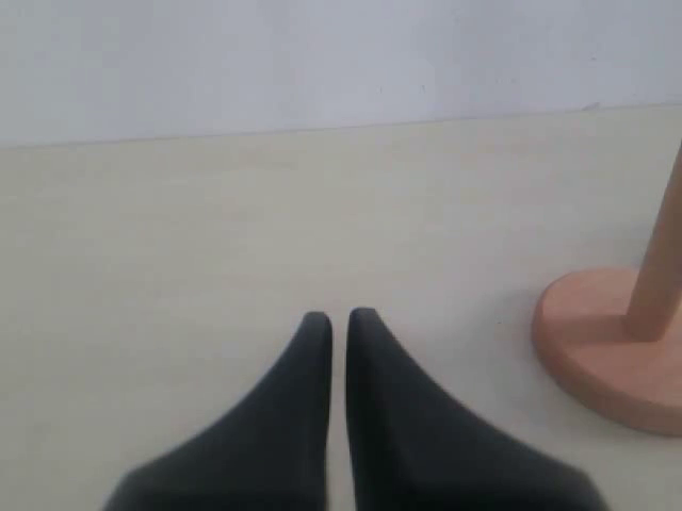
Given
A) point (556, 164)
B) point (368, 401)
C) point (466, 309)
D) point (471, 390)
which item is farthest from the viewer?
point (556, 164)

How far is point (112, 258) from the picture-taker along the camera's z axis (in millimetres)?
443

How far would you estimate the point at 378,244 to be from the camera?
0.44m

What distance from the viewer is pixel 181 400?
317 millimetres

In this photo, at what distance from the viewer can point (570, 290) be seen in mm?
353

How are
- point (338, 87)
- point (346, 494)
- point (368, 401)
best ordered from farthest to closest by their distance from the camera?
point (338, 87)
point (346, 494)
point (368, 401)

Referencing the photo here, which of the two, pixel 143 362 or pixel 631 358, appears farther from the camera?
pixel 143 362

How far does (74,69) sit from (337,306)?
437 millimetres

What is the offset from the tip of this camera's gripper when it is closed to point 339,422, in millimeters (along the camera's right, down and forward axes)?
(-1, 75, 176)

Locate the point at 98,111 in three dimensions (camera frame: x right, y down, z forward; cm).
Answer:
(-28.4, -14.3, 62.6)

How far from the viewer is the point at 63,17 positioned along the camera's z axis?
0.56 metres

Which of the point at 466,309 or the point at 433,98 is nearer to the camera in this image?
the point at 466,309

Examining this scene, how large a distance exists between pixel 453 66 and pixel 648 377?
0.43 meters

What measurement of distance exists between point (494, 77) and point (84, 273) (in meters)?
0.49

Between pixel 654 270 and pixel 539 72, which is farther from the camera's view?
pixel 539 72

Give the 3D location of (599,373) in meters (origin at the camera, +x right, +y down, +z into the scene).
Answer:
(0.144, 0.078, 0.293)

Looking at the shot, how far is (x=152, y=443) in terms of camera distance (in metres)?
0.29

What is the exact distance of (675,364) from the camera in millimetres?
292

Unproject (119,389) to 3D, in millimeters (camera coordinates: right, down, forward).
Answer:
(-135, 97, 327)

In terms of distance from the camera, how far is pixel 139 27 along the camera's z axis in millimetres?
572

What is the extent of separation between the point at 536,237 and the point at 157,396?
0.31m

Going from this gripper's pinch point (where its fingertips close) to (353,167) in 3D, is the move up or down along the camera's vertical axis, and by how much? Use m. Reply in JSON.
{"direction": "up", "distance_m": 0.101}

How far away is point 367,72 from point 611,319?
0.40m

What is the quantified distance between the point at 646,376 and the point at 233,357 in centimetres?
24.2

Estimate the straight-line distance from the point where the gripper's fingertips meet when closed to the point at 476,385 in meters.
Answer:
0.22

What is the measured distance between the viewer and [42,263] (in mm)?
442

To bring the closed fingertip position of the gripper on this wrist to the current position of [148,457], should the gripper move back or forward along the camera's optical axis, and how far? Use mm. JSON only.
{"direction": "forward", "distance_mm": 167}
